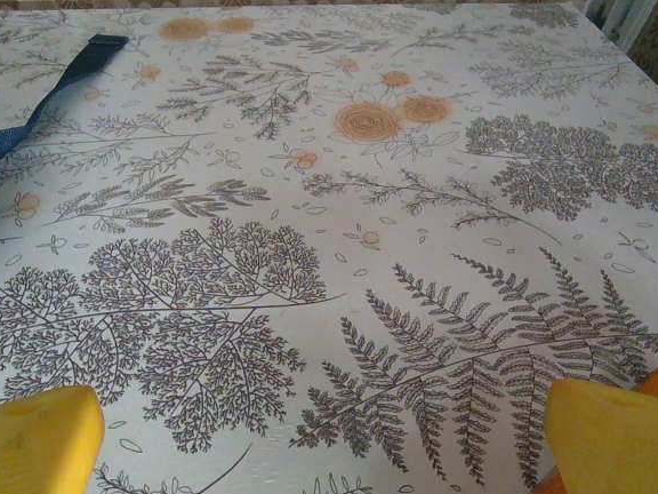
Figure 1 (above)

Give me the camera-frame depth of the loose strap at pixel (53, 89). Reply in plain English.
Roughly 11.0 inches from the viewpoint.
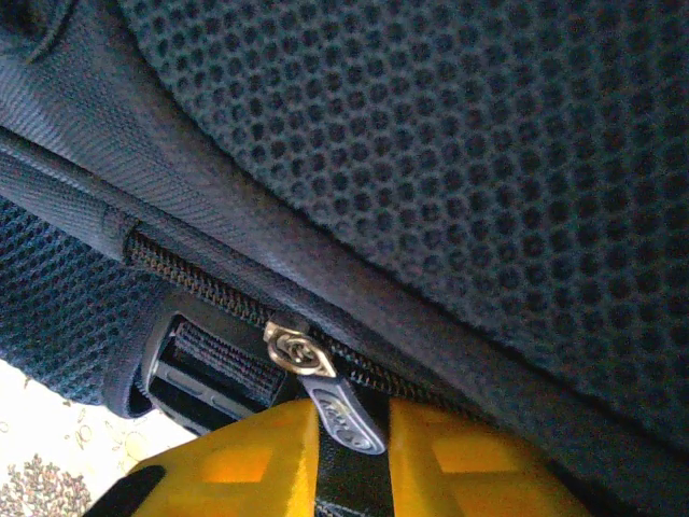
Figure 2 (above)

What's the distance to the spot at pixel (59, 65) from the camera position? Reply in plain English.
Maybe 2.6 inches.
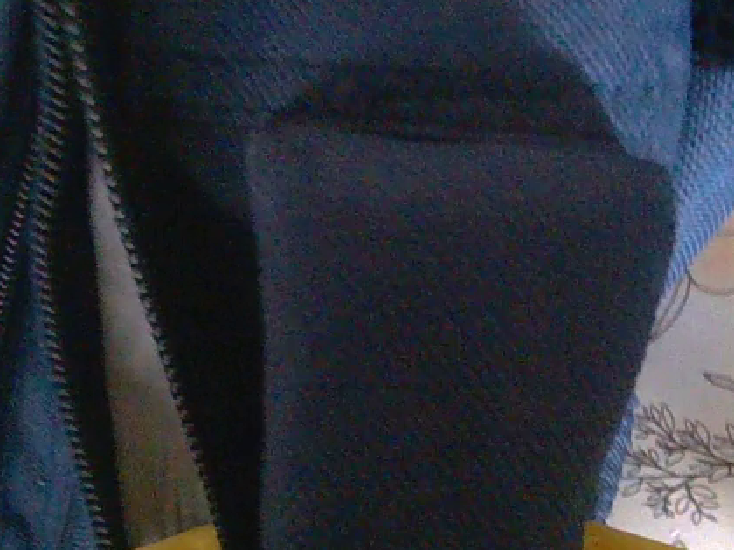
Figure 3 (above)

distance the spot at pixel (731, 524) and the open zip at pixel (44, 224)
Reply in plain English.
Straight line: 4.2 inches.
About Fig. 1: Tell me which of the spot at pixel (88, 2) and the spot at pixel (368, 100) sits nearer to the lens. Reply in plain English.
The nearer one is the spot at pixel (368, 100).
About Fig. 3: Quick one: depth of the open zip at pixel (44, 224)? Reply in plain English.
It's 3.7 inches away.
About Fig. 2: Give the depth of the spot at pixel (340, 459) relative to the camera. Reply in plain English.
Close to 3.8 inches.
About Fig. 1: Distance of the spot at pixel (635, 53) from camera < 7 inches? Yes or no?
no
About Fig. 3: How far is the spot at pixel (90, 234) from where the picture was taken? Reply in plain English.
Close to 3.8 inches.
